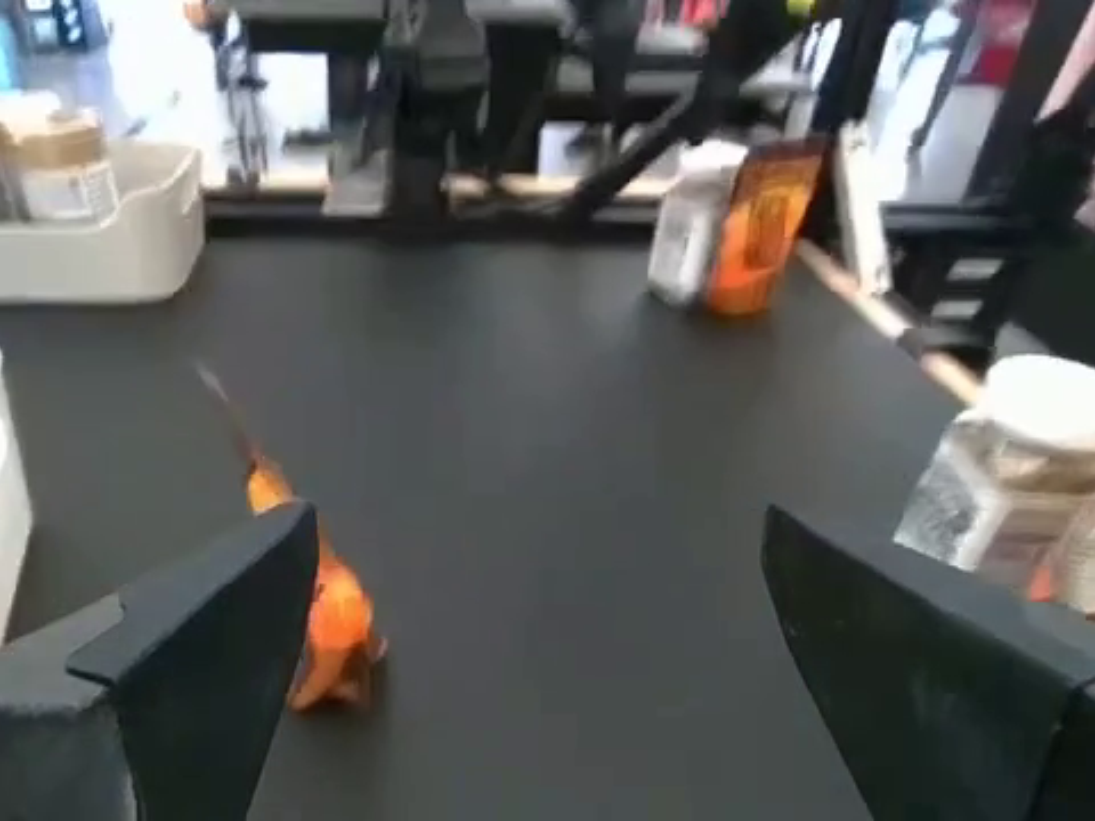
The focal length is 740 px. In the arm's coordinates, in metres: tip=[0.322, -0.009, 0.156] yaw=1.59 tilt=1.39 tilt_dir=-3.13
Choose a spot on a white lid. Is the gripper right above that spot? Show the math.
White lid: at (1061, 407)
Where the gripper would land: below the picture
Gap right in the picture: about 0.200 m
Gap up in the picture: about 0.140 m
Picture right, in the arm's axes = (cos(yaw), sin(yaw)) = (cos(1.59), sin(1.59)) = (-0.019, 1.000)
Picture up, in the arm's axes = (-sin(yaw), cos(yaw)) = (-1.000, -0.019)
Move = gap right * picture right + gap up * picture up = 0.200 * (-0.019, 1.000) + 0.140 * (-1.000, -0.019) = (-0.144, 0.197) m
New position = tip + move = (0.322, -0.009) + (-0.144, 0.197) = (0.178, 0.188) m
Distance to move = sqrt((-0.144)^2 + 0.197^2) = 0.244 m
Lined up (within 0.02 m)? 0.244 >= 0.02, so no
